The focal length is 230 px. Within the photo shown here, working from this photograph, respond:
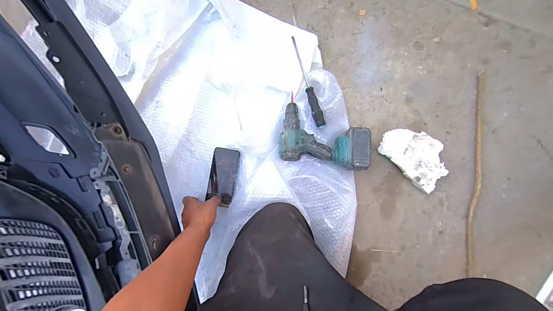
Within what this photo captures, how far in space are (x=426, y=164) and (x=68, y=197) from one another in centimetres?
93.3

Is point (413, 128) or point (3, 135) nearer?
point (3, 135)

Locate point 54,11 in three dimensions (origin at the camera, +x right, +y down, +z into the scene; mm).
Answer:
(-331, -215, 348)

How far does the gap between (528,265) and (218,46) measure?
1.066 meters

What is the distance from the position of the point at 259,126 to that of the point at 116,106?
13.95 inches

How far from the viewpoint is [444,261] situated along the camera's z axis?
649mm

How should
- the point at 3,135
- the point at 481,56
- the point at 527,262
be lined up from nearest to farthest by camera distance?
the point at 3,135 < the point at 527,262 < the point at 481,56

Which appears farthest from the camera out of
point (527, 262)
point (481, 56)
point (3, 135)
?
point (481, 56)

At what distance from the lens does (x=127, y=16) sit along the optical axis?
28.44 inches

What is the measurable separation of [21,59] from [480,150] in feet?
3.725

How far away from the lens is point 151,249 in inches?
17.16

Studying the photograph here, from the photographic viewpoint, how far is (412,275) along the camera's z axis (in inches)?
25.48

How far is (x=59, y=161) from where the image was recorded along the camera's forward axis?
571 mm

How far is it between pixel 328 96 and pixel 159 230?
0.522 metres

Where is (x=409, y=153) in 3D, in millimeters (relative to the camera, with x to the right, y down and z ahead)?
(364, -7, 638)

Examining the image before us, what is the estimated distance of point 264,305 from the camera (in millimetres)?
415

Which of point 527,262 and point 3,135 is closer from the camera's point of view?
point 3,135

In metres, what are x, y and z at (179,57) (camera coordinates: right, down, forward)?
(-0.297, -0.300, 0.712)

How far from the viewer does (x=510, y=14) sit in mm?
733

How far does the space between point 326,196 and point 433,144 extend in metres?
0.324

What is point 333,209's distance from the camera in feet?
2.089

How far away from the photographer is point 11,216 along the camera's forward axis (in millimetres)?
556
